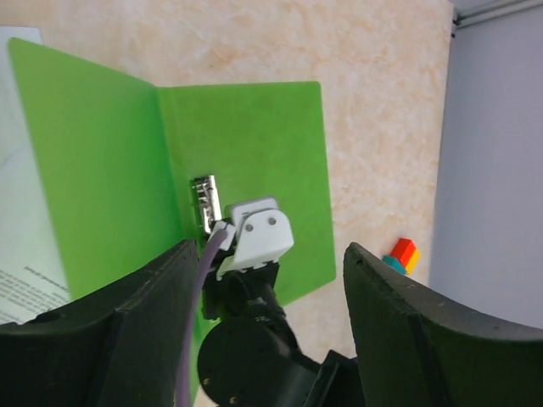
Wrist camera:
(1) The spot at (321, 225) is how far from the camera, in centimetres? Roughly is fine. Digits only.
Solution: 58
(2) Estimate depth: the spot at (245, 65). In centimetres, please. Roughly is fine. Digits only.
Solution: 47
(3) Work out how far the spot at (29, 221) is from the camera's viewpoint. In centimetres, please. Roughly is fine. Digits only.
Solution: 34
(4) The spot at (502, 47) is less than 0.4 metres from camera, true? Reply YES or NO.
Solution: NO
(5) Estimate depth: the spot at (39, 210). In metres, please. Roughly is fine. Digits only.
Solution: 0.34
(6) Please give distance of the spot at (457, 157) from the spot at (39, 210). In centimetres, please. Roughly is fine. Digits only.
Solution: 82
